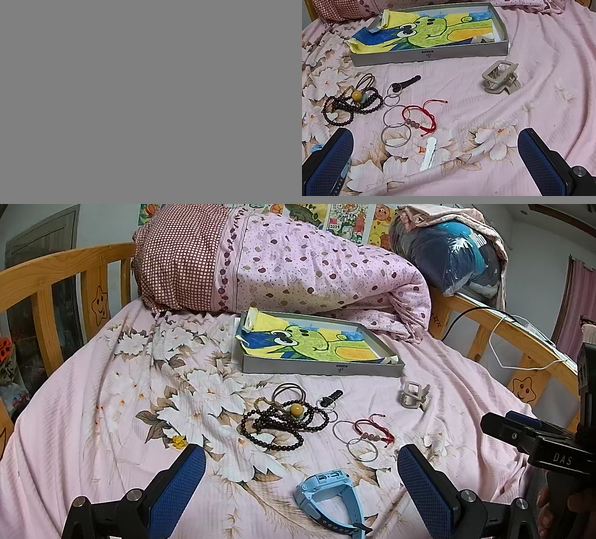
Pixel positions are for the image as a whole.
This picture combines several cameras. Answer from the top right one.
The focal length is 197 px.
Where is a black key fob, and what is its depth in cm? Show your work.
Position in the image: (407, 82)
Edge pixels: (391, 89), (418, 80)
Size in the image = sqrt((418 - 391)**2 + (89 - 80)**2) = 28 px
True size ~ 5.2 cm
Depth = focal length * true size / size in the image = 197 * 5.2 / 28 = 36.6 cm
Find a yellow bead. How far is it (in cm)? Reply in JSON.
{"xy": [357, 95], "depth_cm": 31.5}
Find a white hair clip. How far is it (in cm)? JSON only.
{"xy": [428, 152], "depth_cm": 23.5}
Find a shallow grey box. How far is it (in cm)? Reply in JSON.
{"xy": [428, 53], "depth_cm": 38.9}
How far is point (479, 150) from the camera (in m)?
0.212
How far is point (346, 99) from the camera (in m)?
0.336
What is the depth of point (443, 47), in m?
0.376
